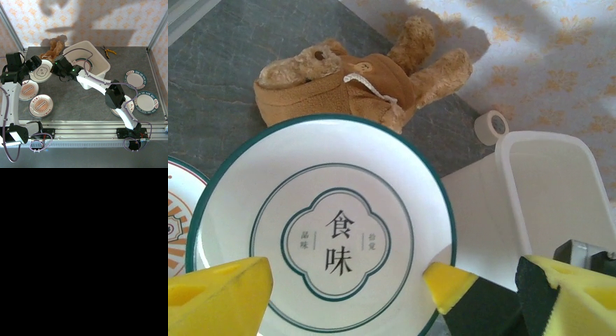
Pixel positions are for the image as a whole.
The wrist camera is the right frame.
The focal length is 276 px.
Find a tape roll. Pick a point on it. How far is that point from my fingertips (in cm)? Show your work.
Where the fingertips would meet: pixel (392, 270), depth ≈ 9.4 cm
Tape roll: pixel (491, 127), depth ≈ 55.4 cm
Forward = object depth - fingertip depth = 55.4 - 9.4 = 46.0 cm
Right of the fingertips ≈ 20.7 cm
Down from the fingertips ≈ -11.7 cm
Straight-line distance = √(forward² + right² + down²) = √(46.0² + 20.7² + (-11.7)²) = 51.8 cm
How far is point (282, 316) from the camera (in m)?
0.182
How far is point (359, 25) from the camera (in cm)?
49.6
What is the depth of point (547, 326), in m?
0.076
